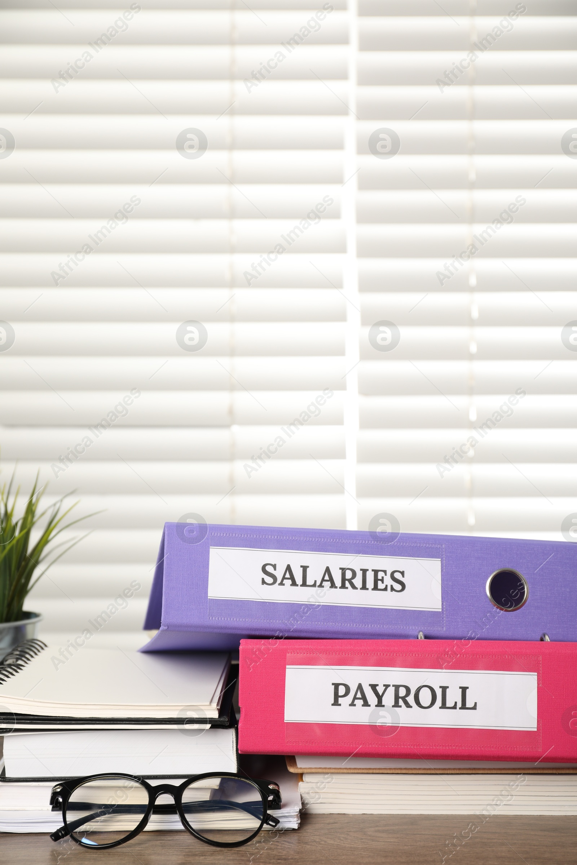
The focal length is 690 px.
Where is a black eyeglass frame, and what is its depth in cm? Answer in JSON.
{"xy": [154, 794], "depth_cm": 42.1}
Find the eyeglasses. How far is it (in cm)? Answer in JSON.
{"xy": [137, 804], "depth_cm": 42.7}
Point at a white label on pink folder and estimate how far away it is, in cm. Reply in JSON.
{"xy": [411, 696], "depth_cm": 42.9}
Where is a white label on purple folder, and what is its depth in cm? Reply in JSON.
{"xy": [324, 578], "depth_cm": 46.0}
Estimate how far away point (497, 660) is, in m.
0.43
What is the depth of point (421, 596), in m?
0.46
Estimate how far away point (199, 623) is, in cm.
44.8
